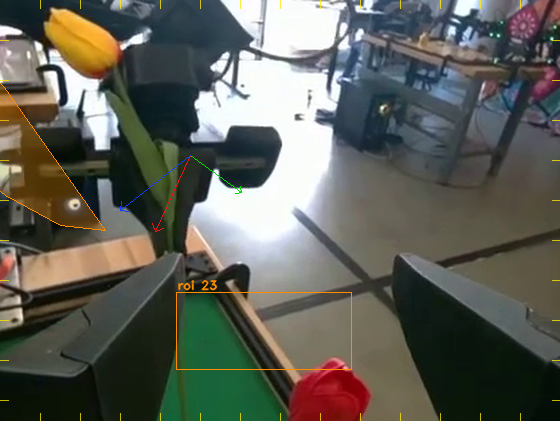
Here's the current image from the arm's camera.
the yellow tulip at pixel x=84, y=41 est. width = 0.030 metres
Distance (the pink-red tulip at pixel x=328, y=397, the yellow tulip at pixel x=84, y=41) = 0.239 metres
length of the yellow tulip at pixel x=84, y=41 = 0.050 metres
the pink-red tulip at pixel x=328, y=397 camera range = 0.200 metres
